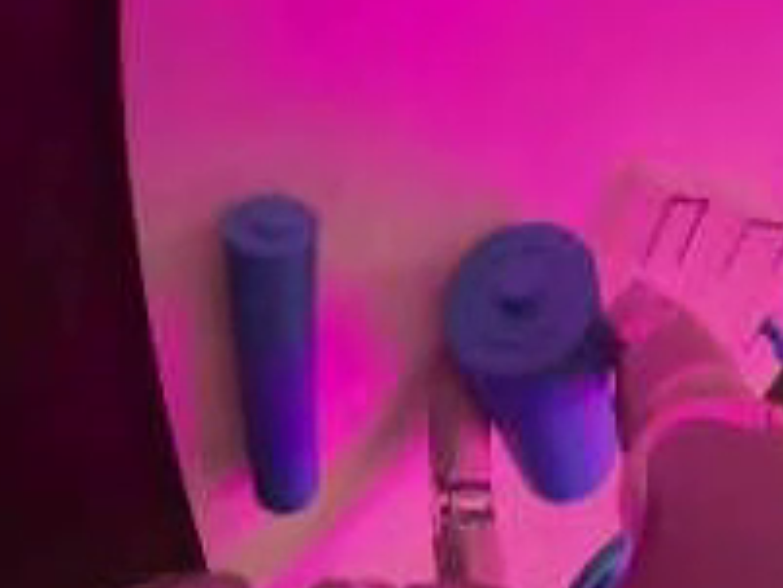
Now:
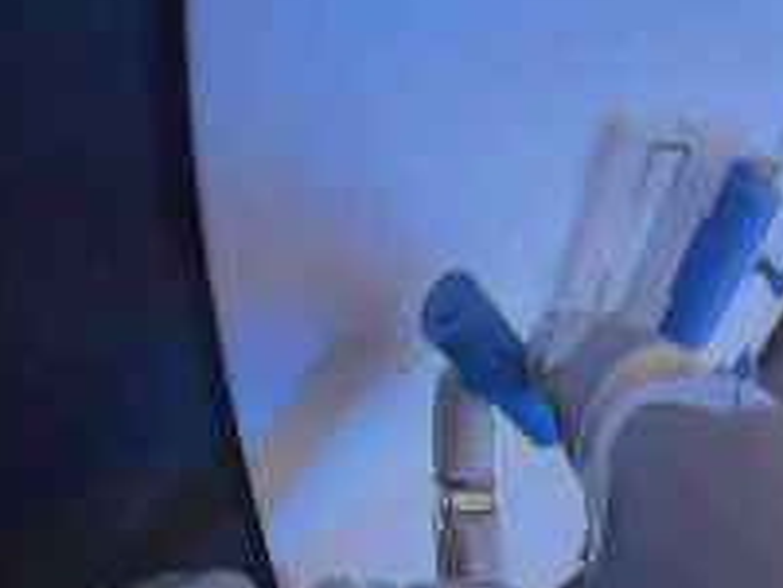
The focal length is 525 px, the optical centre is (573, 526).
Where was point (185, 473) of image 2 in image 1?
[135, 511]
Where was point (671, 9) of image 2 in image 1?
[692, 45]
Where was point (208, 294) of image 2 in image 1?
[162, 316]
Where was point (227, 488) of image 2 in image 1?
[183, 530]
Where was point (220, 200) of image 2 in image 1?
[176, 211]
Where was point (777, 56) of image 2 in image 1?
out of view
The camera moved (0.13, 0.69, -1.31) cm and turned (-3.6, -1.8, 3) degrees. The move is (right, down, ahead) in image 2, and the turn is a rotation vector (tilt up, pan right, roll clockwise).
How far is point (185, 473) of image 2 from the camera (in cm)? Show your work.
Same point in image 1: (135, 511)
Lens distortion: too large to triangulate
Depth by eye ≈ 10.7 cm
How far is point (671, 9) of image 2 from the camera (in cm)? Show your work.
Same point in image 1: (692, 45)
Lens distortion: too large to triangulate
Depth by eye ≈ 11.7 cm
